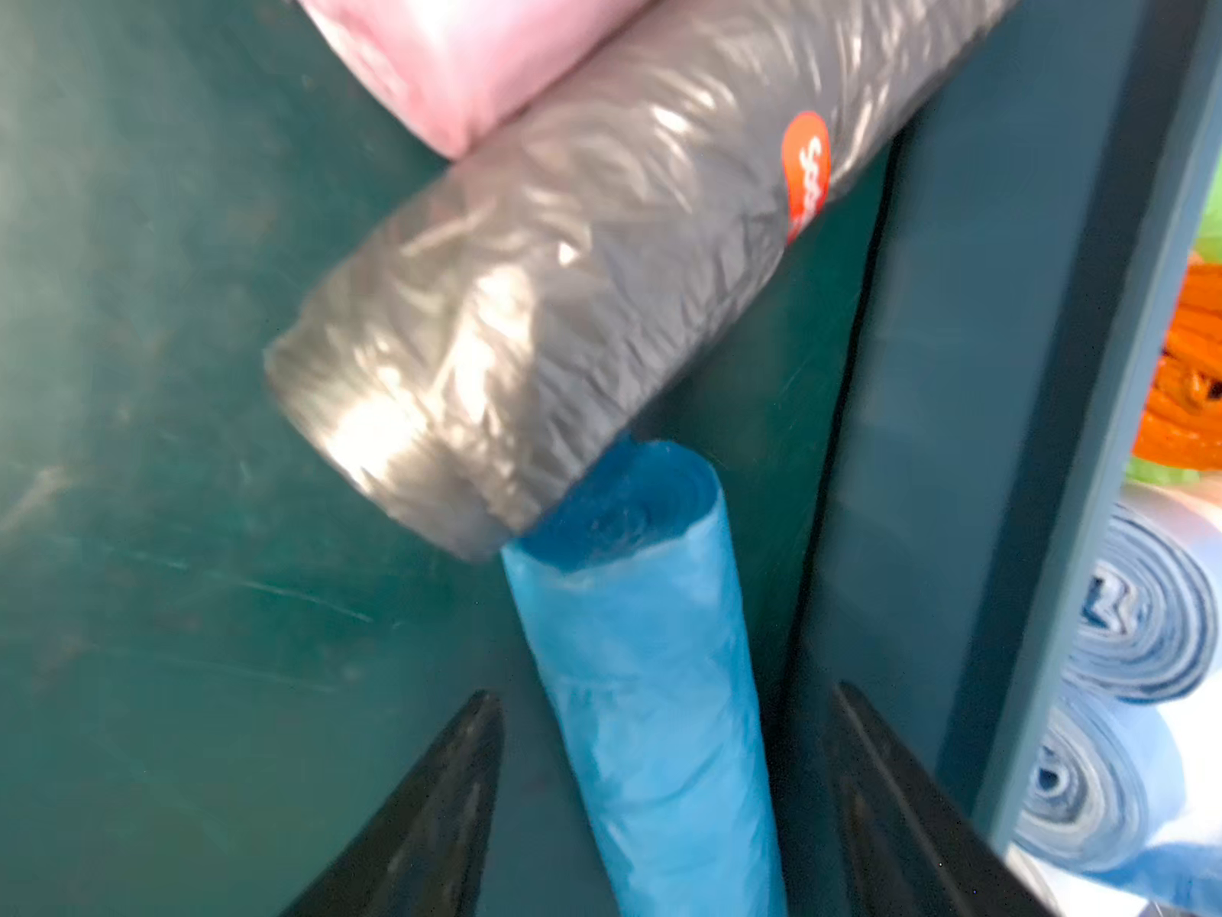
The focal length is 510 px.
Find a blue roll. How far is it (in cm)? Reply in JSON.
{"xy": [625, 584], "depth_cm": 8.6}
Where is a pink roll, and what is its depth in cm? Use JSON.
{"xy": [452, 62], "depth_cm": 6.4}
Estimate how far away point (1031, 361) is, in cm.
10.6
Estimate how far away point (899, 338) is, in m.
0.141
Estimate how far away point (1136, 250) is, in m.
0.088
